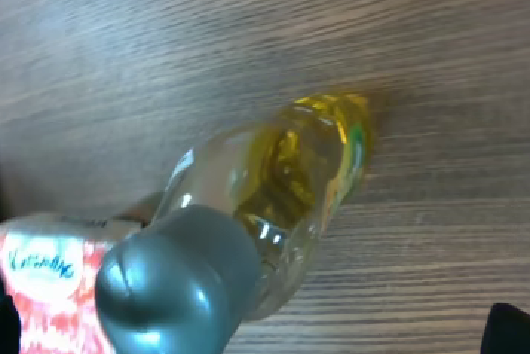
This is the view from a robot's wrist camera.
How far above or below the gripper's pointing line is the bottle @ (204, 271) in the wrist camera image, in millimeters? up 11
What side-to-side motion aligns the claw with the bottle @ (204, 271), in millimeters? left 9
